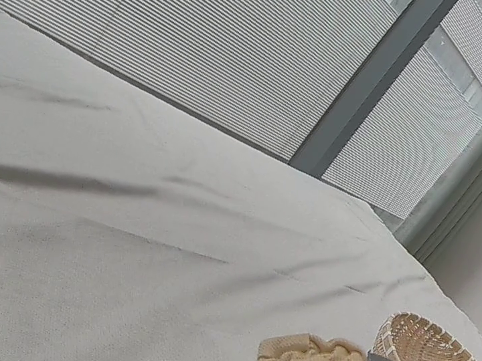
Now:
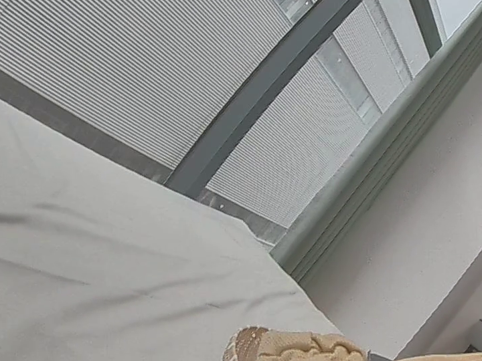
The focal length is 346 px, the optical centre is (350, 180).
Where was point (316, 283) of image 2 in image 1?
[437, 271]
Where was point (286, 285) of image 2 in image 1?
[415, 269]
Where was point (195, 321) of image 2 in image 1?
[337, 305]
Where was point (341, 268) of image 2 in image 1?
[463, 256]
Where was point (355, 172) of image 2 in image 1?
[481, 153]
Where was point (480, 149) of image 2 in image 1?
out of view
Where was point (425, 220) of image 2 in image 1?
out of view
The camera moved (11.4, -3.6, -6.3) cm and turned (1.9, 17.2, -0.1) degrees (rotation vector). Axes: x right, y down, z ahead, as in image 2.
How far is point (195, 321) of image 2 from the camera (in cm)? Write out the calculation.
Match in image 1: (337, 305)
Lens distortion: too large to triangulate
Depth ≈ 68.0 cm
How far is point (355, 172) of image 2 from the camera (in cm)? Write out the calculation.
Match in image 1: (481, 153)
Lens distortion: too large to triangulate
Depth ≈ 202.5 cm
